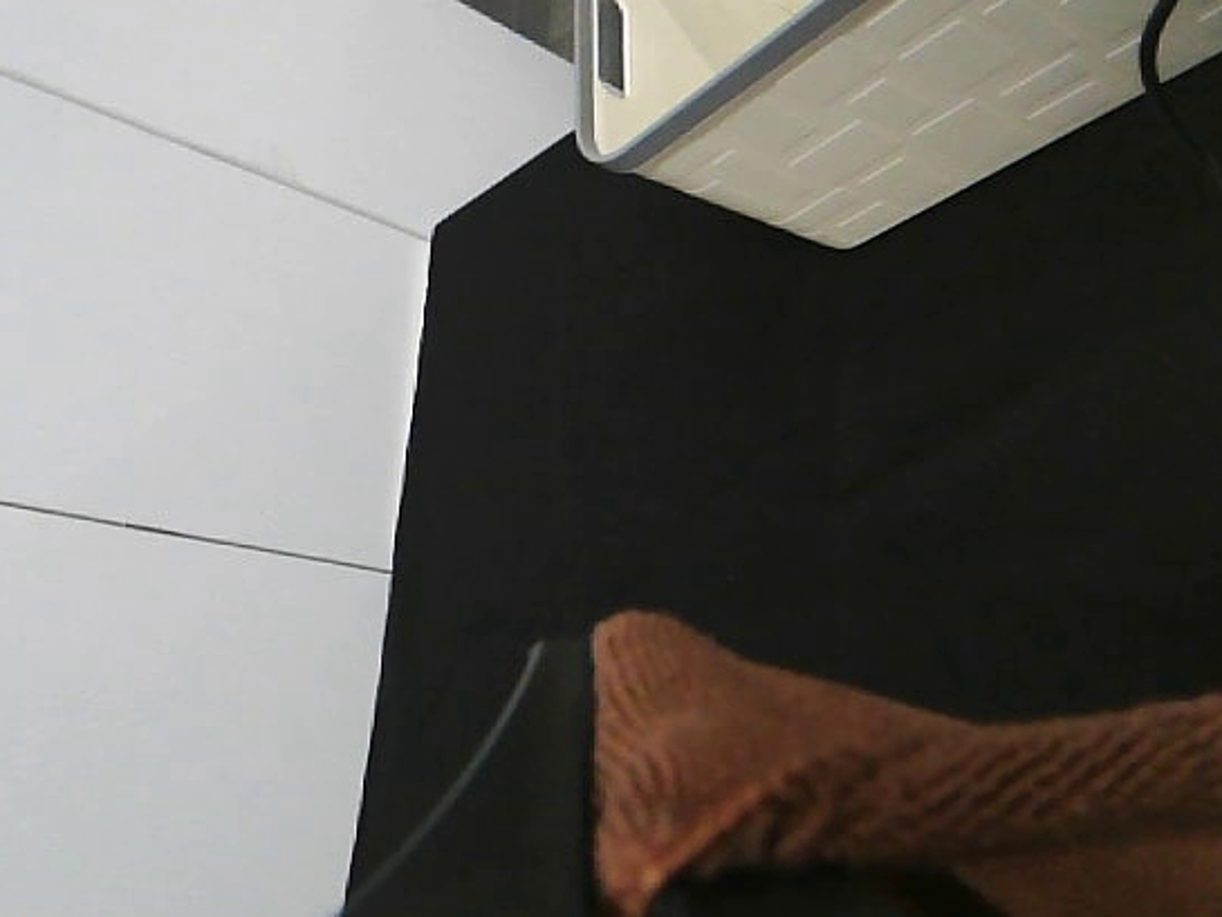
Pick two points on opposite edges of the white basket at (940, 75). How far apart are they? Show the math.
True size: about 32.9 cm
Edge pixels: (581, 91), (1140, 91)
Apparent size = 1140 - 581 = 559 px
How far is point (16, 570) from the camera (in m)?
0.877
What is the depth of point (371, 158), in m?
1.182
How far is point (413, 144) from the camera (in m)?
1.223
